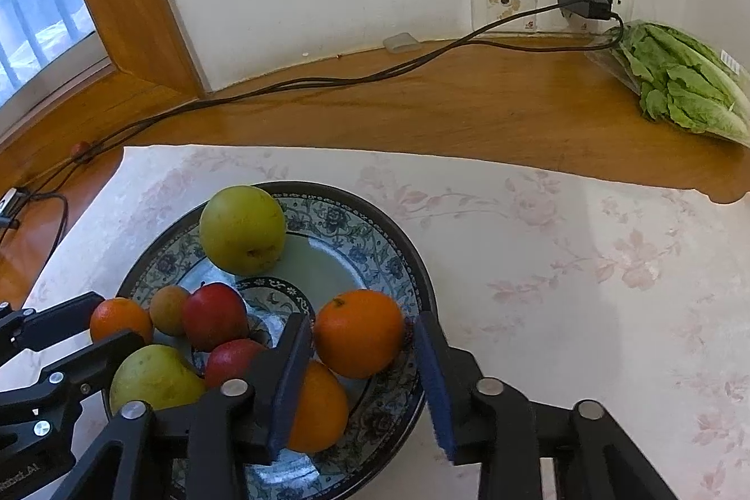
[request] If I drag the orange at <359, 328> straight toward the red fruit at <212, 311>, which way does it move in the image, left or right?
[reply] left
[request] Which is nearer the left edge of the frame, the orange at <359, 328> or the red fruit at <212, 311>?
[reply] the red fruit
